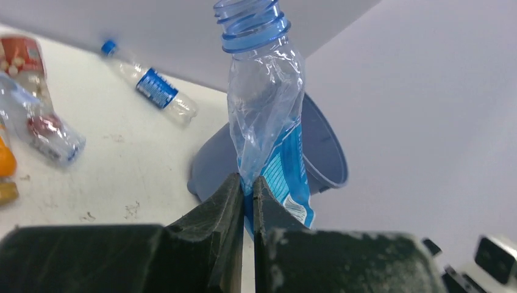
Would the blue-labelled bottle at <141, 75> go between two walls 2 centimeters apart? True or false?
False.
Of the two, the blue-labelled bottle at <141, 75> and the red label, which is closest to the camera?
The red label.
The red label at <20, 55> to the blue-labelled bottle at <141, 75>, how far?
21.9 centimeters.
